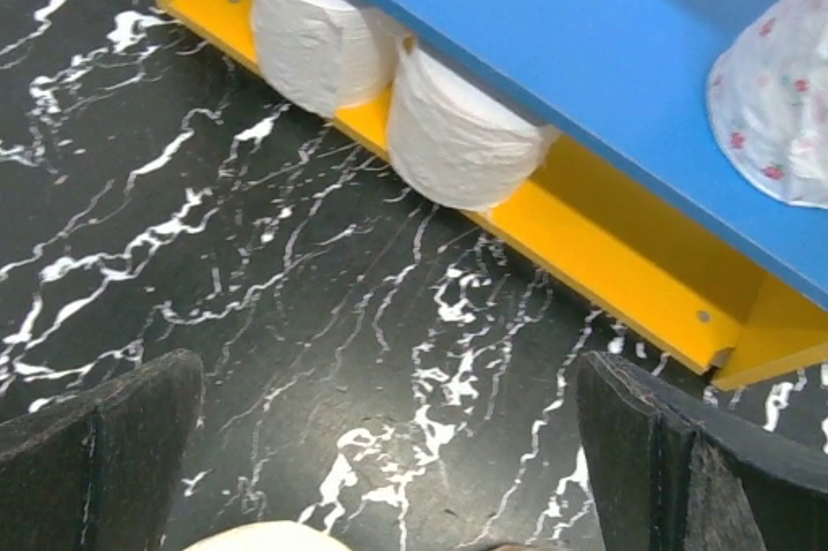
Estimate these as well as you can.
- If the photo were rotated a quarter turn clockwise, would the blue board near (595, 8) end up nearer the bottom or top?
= bottom
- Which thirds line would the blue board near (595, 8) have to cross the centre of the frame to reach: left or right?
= left
